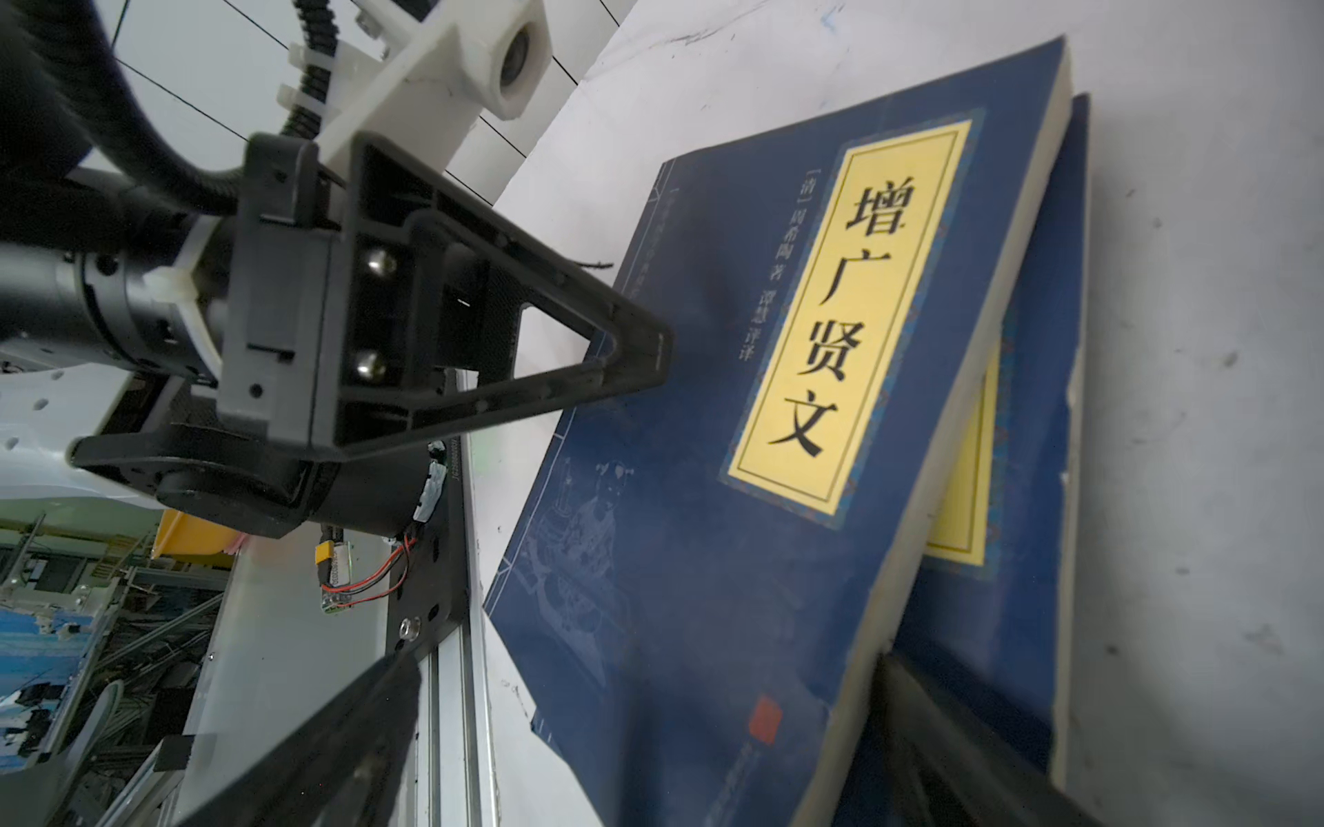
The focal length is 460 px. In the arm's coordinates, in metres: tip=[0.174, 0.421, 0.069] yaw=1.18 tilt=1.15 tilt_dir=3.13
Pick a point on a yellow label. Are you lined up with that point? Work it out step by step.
Yellow label: at (807, 423)
Spot straight below the gripper: (692, 681)
Error right in the picture ≈ 0.038 m
Error up in the picture ≈ 0.050 m
Picture right, in the arm's axes = (cos(yaw), sin(yaw)) = (cos(1.18), sin(1.18)) = (0.381, 0.925)
Picture up, in the arm's axes = (-sin(yaw), cos(yaw)) = (-0.925, 0.381)
Move = error right × picture right + error up × picture up = 0.038 × (0.381, 0.925) + 0.050 × (-0.925, 0.381) = (-0.032, 0.054) m
Target = tip + move = (0.174, 0.421) + (-0.032, 0.054) = (0.142, 0.475) m
Length of the move = √((-0.032)² + 0.054²) = 0.063 m
Lined up (within 0.02 m)? 0.063 ≥ 0.02, so no
